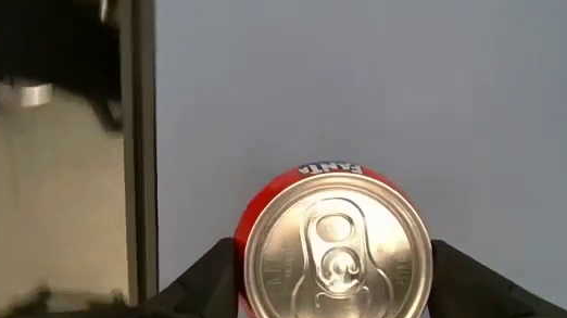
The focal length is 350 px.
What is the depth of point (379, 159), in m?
0.174
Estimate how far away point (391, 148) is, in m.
0.174
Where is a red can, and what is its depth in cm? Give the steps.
Pixel: (334, 245)
Edges: (242, 274), (430, 252)
Size in the image = sqrt((430 - 242)**2 + (274 - 252)**2) = 189 px
True size ~ 5.1 cm
Distance from the camera = focal length * true size / size in the image = 350 * 5.1 / 189 = 9.4 cm
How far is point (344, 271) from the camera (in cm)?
9.5
